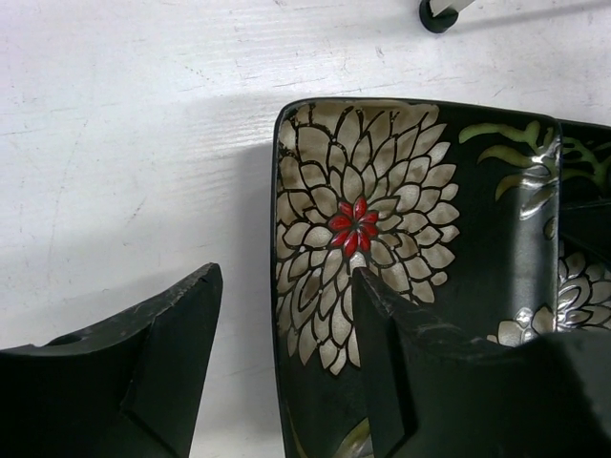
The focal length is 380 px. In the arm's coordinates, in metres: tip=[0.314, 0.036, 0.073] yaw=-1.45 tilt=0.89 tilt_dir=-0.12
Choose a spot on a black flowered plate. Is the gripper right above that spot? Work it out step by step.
Black flowered plate: pixel (431, 195)
Going straight down, the gripper lands at: (279, 271)
Error right in the picture ≈ 0.087 m
Error up in the picture ≈ 0.035 m
Picture right, in the arm's axes = (cos(yaw), sin(yaw)) = (cos(-1.45), sin(-1.45)) = (0.121, -0.993)
Picture up, in the arm's axes = (-sin(yaw), cos(yaw)) = (0.993, 0.121)
Move = error right * picture right + error up * picture up = 0.087 * (0.121, -0.993) + 0.035 * (0.993, 0.121) = (0.045, -0.082) m
New position = tip + move = (0.314, 0.036) + (0.045, -0.082) = (0.359, -0.046) m
Length of the move = sqrt(0.045^2 + (-0.082)^2) = 0.094 m
Lined up (within 0.02 m)? 0.094 >= 0.02, so no
